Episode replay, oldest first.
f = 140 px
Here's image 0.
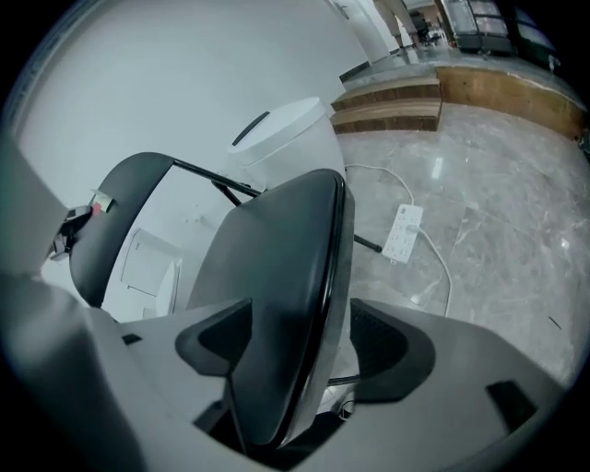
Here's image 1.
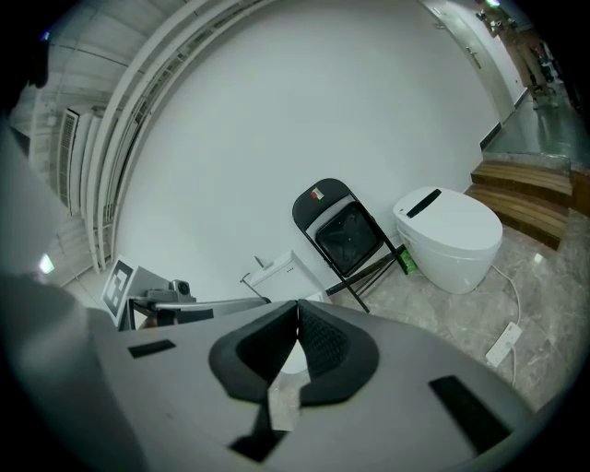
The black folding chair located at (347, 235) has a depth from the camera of 947 millimetres.
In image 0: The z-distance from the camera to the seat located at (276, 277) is 122 millimetres.
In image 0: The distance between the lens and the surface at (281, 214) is 154 millimetres.
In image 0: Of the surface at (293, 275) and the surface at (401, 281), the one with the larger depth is the surface at (401, 281).
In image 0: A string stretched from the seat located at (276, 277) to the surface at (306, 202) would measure 79 millimetres.
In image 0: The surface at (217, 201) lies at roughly 990 millimetres from the camera.
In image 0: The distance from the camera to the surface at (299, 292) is 106 millimetres.
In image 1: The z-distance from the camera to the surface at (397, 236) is 1048 millimetres.
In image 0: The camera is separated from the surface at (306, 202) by 142 millimetres.
